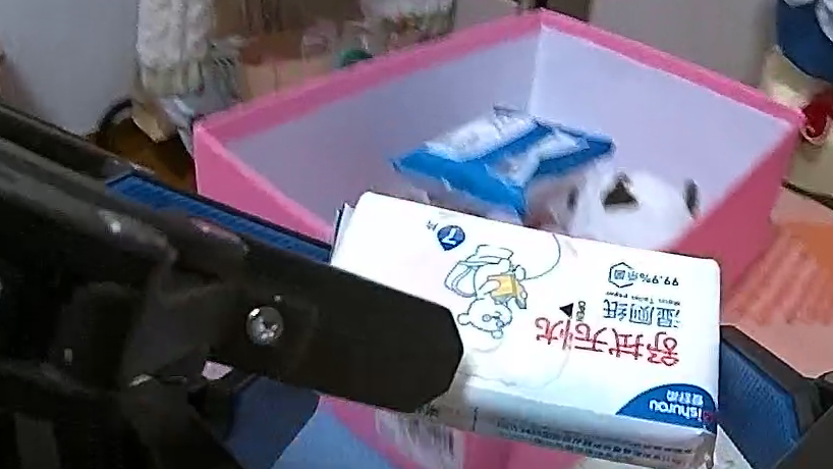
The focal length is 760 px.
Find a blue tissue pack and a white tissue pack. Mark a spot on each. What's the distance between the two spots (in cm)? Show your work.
Blue tissue pack: at (497, 159), depth ≈ 40.6 cm
White tissue pack: at (558, 327), depth ≈ 12.9 cm
Difference in the image plane ≈ 3.6 cm
Depth difference = 40.6 − 12.9 = 27.7 cm
Distance = √(difference in the image plane² + depth difference²) = √(3.6² + 27.7²) = 27.9 cm
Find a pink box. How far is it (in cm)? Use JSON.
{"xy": [741, 185], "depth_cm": 36.4}
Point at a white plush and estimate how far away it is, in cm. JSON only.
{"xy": [629, 205], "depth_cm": 40.1}
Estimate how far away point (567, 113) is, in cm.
55.4
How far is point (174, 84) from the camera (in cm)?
106.8
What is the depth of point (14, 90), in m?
1.378
